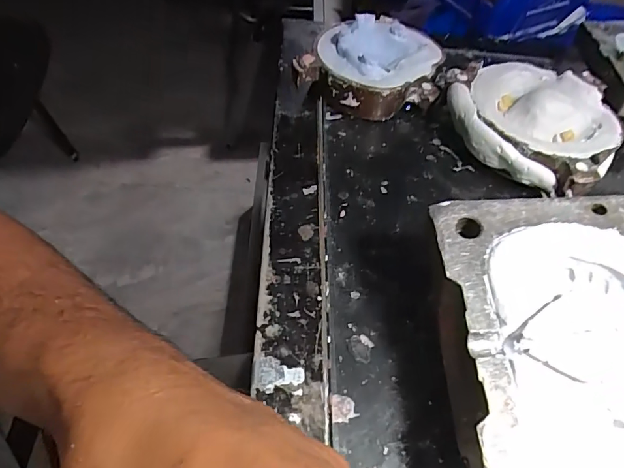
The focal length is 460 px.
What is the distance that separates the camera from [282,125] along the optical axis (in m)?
0.311

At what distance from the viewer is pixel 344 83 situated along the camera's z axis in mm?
303

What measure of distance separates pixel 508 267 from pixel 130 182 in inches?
54.39

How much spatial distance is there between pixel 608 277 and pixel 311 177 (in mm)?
162

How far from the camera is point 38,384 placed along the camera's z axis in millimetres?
175

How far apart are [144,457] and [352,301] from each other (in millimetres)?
122

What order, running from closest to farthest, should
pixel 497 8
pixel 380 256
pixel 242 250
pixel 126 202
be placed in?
pixel 380 256, pixel 497 8, pixel 242 250, pixel 126 202

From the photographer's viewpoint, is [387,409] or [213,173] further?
[213,173]

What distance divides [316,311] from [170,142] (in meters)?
1.479

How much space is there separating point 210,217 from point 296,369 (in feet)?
3.898

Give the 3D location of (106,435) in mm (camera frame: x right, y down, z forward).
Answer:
(-60, 59, 137)

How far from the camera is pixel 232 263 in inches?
46.39

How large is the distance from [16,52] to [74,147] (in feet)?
1.225

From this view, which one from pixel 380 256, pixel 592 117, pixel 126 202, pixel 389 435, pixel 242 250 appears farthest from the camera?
pixel 126 202

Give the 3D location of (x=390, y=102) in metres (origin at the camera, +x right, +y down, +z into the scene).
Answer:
(0.053, -0.088, 0.308)

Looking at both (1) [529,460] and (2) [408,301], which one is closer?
(1) [529,460]

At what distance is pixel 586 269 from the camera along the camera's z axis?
18.3 centimetres

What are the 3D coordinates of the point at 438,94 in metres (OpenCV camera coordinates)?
(0.088, -0.096, 0.315)

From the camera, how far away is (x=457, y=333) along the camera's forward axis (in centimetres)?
17.6

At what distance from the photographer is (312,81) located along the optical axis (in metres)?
0.318

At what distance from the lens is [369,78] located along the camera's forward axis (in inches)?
11.98

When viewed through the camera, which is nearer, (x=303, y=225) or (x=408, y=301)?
(x=408, y=301)

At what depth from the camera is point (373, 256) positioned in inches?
9.61
